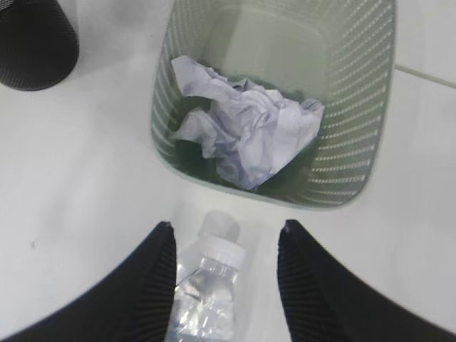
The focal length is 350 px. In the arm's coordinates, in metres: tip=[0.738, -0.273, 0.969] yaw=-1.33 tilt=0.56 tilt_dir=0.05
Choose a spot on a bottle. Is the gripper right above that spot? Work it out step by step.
Bottle: at (203, 317)
Spot straight below the gripper: (196, 212)
Gap right in the picture ≈ 0.002 m
Gap up in the picture ≈ -0.067 m
Picture right, in the arm's axes = (cos(yaw), sin(yaw)) = (cos(-1.33), sin(-1.33)) = (0.238, -0.971)
Picture up, in the arm's axes = (-sin(yaw), cos(yaw)) = (0.971, 0.238)
Move = gap right · picture right + gap up · picture up = 0.002 · (0.238, -0.971) + (-0.067) · (0.971, 0.238) = (-0.065, -0.018) m
Goal = tip + move = (0.738, -0.273) + (-0.065, -0.018) = (0.673, -0.291) m
Length of the move = √((-0.065)² + (-0.018)²) = 0.067 m
Lined up (within 0.02 m)? 0.067 ≥ 0.02, so no
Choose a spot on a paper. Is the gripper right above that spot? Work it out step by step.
Paper: at (254, 130)
Spot straight below the gripper: (196, 212)
Gap right in the picture ≈ 0.037 m
Gap up in the picture ≈ 0.061 m
Picture right, in the arm's axes = (cos(yaw), sin(yaw)) = (cos(-1.33), sin(-1.33)) = (0.238, -0.971)
Picture up, in the arm's axes = (-sin(yaw), cos(yaw)) = (0.971, 0.238)
Move = gap right · picture right + gap up · picture up = 0.037 · (0.238, -0.971) + 0.061 · (0.971, 0.238) = (0.068, -0.021) m
Goal = tip + move = (0.738, -0.273) + (0.068, -0.021) = (0.806, -0.294) m
Length of the move = √(0.068² + (-0.021)²) = 0.071 m
Lined up (within 0.02 m)? 0.071 ≥ 0.02, so no
